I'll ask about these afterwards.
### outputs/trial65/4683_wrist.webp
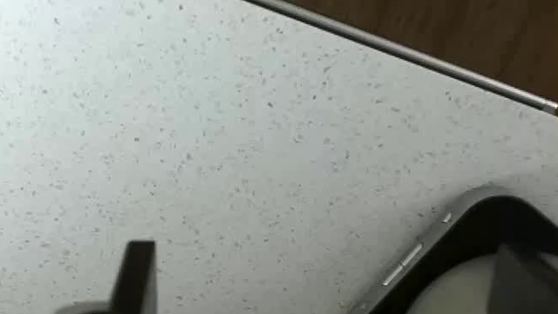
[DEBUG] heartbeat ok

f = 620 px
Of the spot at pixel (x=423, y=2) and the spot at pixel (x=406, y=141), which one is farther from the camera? The spot at pixel (x=423, y=2).
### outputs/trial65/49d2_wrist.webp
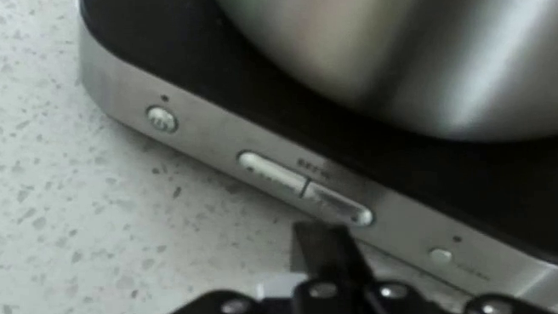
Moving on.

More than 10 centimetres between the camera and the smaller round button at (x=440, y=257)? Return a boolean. True
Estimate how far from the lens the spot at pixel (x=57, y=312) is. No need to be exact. 16 centimetres.
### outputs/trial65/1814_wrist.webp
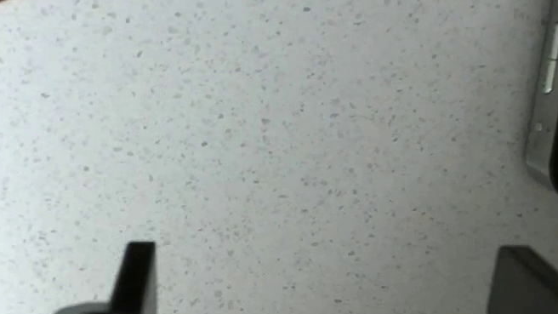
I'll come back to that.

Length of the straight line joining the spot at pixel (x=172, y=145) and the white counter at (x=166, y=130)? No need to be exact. 1 centimetre.
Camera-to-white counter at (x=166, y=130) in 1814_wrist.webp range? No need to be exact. 38 centimetres.
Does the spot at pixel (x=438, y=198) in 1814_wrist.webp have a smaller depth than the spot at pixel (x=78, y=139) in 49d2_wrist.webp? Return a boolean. False
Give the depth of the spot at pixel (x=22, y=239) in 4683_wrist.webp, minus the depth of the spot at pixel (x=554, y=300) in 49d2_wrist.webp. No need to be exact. 28 centimetres.
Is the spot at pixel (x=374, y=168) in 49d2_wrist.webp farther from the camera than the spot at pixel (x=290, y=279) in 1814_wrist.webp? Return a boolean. False
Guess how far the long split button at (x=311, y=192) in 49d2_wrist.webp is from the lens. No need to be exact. 18 centimetres.
